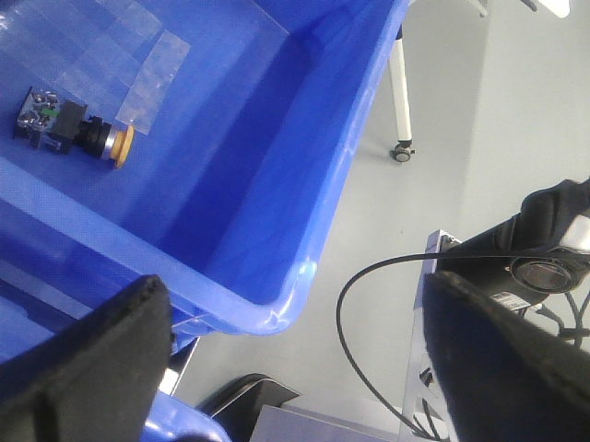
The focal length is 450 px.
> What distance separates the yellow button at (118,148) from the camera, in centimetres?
approximately 36.0 cm
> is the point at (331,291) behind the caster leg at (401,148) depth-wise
no
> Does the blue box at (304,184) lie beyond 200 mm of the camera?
yes
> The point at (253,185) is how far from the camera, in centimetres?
approximately 44.4 cm
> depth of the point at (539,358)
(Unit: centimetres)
approximately 7.3 cm
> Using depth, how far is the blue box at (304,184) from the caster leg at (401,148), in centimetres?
approximately 139.6 cm
